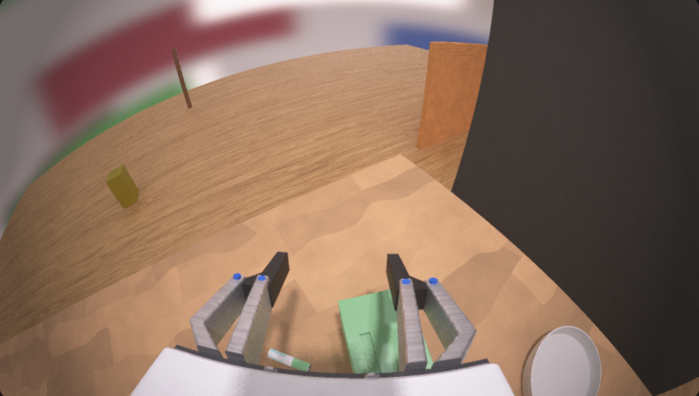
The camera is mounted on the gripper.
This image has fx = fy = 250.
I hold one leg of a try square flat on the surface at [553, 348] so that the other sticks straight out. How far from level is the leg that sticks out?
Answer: 90°.
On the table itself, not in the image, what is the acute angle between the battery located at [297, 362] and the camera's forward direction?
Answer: 72°.
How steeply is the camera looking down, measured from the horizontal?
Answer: 44°.
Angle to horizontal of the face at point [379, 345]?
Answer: 1°.
